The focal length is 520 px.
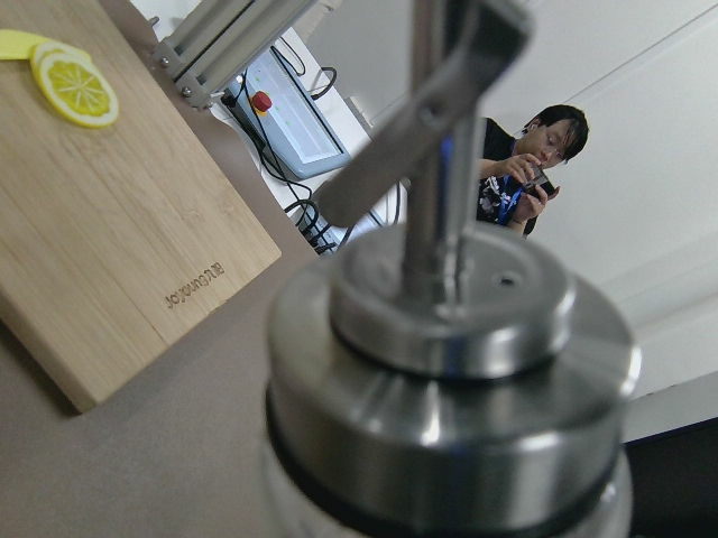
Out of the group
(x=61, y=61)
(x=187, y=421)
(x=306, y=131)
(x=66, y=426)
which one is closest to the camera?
(x=66, y=426)

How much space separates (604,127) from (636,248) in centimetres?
57.6

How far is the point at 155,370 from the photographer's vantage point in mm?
341

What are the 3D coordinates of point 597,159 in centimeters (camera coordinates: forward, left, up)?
(225.3, -102.9, 46.9)

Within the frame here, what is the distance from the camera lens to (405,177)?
12.3 cm

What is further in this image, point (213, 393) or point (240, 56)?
point (240, 56)

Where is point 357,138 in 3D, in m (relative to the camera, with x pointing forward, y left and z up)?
(1.136, 0.007, 0.283)

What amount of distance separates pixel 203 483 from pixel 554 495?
0.27 meters

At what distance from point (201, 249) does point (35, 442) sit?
0.18 metres

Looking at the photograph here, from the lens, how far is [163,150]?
424 mm

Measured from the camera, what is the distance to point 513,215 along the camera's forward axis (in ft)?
6.11

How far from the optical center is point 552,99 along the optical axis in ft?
7.18

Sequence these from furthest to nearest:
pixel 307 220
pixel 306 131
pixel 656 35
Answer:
pixel 656 35, pixel 306 131, pixel 307 220

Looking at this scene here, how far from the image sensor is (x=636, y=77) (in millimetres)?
2074

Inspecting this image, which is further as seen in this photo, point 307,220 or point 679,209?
point 679,209

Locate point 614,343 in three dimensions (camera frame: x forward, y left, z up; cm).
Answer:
(14.1, -6.9, -2.1)

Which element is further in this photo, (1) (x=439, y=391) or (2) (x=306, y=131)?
(2) (x=306, y=131)

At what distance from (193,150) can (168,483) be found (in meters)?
0.27

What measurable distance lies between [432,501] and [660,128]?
2.43 m

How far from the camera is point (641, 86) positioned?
6.830ft

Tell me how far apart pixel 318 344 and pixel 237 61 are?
0.42m

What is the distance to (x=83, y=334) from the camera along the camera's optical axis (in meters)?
0.30

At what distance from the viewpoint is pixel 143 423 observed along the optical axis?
1.040 ft
